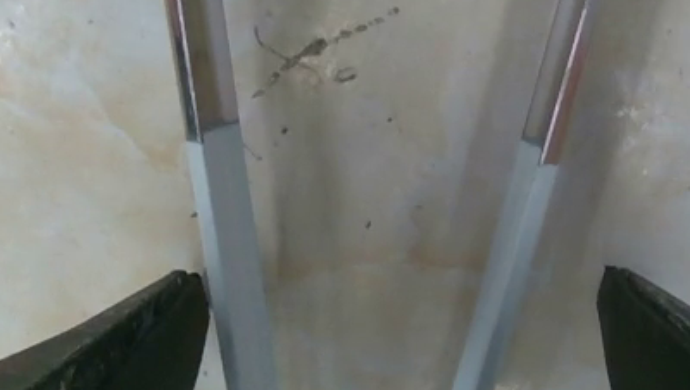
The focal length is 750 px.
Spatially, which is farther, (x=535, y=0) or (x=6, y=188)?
(x=6, y=188)

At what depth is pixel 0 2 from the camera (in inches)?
5.86

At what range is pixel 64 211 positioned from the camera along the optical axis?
157 mm

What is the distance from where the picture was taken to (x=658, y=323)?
113 millimetres

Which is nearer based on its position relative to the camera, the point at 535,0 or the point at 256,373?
the point at 535,0

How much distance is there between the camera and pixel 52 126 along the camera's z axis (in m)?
0.153

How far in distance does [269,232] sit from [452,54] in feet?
0.166

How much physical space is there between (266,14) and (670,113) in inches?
3.13

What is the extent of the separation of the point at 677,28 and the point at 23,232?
0.445ft

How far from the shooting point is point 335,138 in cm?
14.7

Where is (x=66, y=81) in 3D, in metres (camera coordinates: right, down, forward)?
(-0.054, -0.022, 0.151)

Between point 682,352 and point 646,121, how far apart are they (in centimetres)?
5.2

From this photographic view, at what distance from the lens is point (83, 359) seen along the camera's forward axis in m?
0.101

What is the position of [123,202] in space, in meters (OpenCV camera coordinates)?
(-0.044, 0.002, 0.155)

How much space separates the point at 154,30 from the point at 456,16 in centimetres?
5.8

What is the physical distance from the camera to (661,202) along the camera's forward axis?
142mm

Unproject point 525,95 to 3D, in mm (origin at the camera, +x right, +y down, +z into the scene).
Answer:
(35, -19, 141)

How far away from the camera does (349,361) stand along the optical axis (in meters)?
0.157

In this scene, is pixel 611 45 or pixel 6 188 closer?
pixel 611 45

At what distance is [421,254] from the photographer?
150 mm

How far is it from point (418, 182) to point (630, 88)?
45mm
